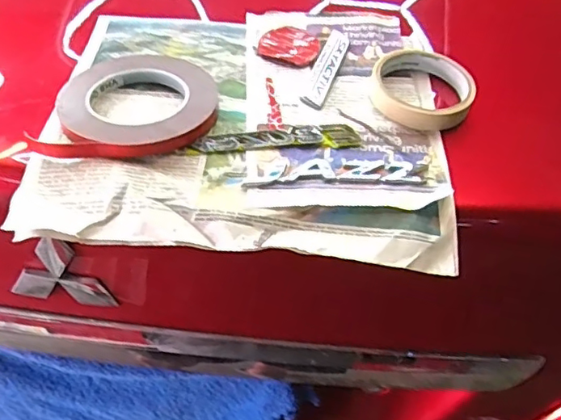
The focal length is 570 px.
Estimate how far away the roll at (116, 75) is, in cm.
46.7
